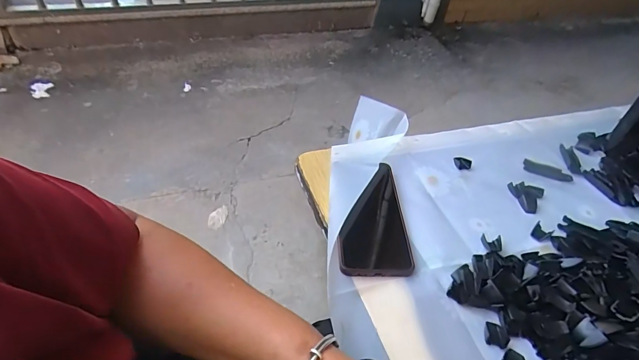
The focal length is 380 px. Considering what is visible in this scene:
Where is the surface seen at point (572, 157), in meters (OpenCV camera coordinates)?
(0.373, -0.033, 0.561)

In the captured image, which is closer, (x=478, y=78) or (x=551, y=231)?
(x=551, y=231)

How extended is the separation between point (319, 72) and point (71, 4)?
896 millimetres

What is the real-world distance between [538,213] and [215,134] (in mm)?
980

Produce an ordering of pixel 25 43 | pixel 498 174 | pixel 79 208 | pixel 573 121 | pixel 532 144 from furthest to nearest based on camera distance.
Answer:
pixel 25 43
pixel 573 121
pixel 532 144
pixel 498 174
pixel 79 208

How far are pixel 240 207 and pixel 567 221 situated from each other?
0.775 metres

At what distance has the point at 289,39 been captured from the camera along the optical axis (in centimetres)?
161.1

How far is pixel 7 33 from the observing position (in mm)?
1333

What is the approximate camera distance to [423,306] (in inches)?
14.33

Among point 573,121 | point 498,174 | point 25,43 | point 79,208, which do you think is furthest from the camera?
point 25,43

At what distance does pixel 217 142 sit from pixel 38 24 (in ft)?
2.679

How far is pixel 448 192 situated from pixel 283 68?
3.829ft

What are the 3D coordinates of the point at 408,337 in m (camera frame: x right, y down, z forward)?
(0.080, 0.142, 0.343)

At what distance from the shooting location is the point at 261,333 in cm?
26.6

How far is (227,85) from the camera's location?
1428 millimetres

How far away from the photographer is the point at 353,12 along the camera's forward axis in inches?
63.92

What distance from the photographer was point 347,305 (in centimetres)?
36.4

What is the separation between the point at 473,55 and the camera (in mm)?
1680

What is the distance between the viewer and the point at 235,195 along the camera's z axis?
42.17 inches

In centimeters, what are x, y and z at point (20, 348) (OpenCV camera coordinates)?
(-12.7, 7.1, 16.1)

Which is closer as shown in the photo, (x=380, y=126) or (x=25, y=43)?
(x=380, y=126)

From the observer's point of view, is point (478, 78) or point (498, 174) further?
point (478, 78)

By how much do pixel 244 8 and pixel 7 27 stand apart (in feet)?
2.680
